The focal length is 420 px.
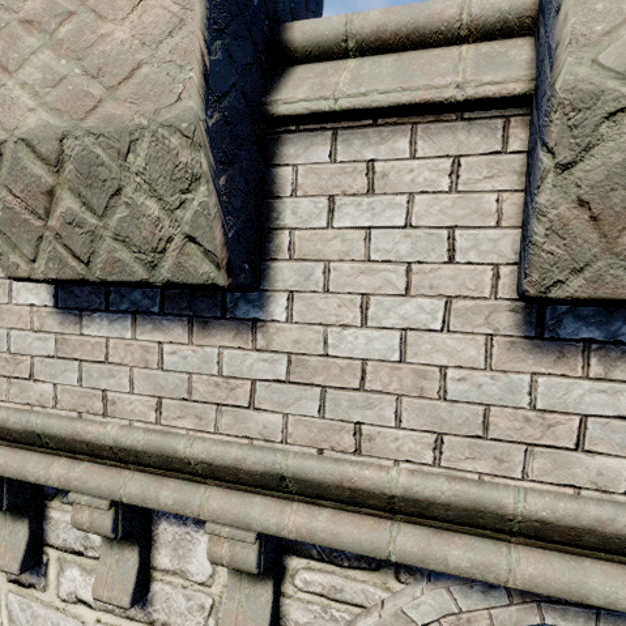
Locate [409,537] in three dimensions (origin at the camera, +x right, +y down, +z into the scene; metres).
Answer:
(0.47, 1.09, 1.92)

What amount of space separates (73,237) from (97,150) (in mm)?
443

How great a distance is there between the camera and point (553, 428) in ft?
5.35

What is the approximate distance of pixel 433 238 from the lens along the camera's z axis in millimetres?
1823

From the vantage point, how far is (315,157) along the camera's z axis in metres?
2.02

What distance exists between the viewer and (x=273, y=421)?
6.82 ft

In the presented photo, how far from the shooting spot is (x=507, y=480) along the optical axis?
1689mm

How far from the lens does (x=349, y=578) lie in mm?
2424

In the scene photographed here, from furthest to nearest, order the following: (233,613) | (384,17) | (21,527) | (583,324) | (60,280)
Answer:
(21,527) → (233,613) → (60,280) → (384,17) → (583,324)

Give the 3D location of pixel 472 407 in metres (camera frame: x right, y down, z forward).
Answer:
(0.70, 0.41, 1.75)

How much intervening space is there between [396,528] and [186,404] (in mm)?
1259

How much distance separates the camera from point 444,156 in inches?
71.4

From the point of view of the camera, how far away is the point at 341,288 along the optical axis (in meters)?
1.97

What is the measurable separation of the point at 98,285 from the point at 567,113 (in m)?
2.16

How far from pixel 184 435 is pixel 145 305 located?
74 centimetres

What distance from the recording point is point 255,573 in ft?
7.46

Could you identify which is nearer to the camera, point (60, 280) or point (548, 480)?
point (548, 480)

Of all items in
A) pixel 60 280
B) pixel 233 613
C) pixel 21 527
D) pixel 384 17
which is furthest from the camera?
pixel 21 527

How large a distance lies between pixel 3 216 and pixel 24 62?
0.70 meters

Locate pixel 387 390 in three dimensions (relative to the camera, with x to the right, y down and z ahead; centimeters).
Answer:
(35, 36, 188)

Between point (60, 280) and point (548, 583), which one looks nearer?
point (548, 583)

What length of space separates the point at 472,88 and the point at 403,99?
278mm

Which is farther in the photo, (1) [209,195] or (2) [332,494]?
(2) [332,494]
